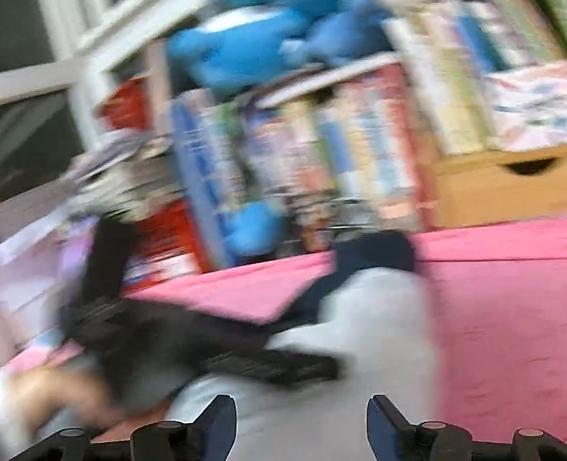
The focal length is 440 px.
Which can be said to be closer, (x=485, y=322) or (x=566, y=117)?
(x=485, y=322)

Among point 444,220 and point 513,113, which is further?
point 444,220

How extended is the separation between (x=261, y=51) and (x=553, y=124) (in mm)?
394

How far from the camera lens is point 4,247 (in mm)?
700

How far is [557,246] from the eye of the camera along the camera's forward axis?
1.264 ft

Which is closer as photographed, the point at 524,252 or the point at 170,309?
the point at 170,309

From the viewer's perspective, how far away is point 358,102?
0.578 metres

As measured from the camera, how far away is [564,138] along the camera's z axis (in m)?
0.429

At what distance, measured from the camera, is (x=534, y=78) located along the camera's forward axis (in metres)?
0.428

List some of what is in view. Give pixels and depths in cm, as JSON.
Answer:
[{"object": "garment", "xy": [371, 319], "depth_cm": 29.2}]

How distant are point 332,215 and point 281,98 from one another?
18.4 centimetres

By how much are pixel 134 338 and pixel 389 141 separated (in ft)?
1.481

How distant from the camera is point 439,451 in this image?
0.077 metres

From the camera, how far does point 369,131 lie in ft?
1.919

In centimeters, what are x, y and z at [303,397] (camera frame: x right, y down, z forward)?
(1.1, 9.4, 23.9)

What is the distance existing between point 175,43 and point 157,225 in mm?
296

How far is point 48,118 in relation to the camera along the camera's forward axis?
917 mm

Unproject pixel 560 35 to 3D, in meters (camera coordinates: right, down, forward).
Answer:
(0.340, -0.263, 0.444)
